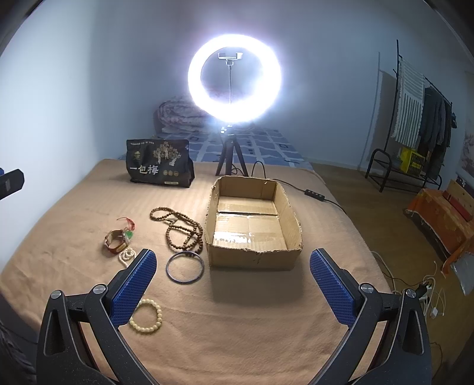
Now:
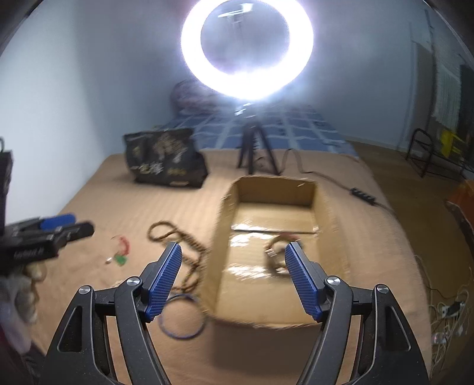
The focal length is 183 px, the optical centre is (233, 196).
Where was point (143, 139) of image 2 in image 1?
[145, 145]
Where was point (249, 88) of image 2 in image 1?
[232, 114]
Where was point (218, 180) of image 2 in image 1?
[202, 182]
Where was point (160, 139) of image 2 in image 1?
[160, 146]
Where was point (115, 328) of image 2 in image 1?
hidden
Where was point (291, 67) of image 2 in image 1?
[263, 101]
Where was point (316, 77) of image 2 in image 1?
[284, 105]
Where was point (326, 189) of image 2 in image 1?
[285, 188]
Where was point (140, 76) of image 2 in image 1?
[133, 92]
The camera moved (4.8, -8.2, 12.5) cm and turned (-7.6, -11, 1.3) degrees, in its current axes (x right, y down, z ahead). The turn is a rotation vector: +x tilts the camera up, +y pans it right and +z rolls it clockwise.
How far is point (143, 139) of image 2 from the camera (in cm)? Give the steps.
Same point in image 1: (145, 145)
Lens distortion: too large to triangulate
Depth by eye ≈ 41.8 cm
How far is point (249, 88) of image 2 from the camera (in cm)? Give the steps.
Same point in image 1: (232, 114)
Lens distortion: too large to triangulate
Depth by eye ≈ 31.7 cm
